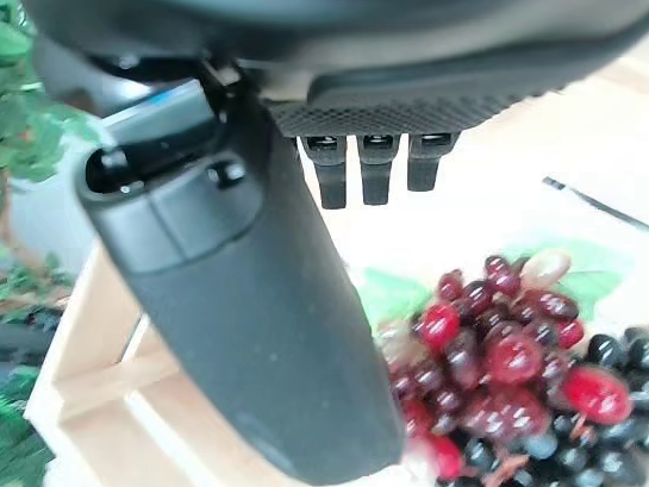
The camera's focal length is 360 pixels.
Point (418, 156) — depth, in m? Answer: About 0.124 metres
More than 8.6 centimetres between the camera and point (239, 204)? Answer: No
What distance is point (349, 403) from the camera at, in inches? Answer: About 3.0 inches
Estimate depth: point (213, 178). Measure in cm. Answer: About 5.0 centimetres
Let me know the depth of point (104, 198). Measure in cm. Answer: About 5.0 centimetres
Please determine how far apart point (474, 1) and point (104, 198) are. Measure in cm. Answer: About 5.2 centimetres
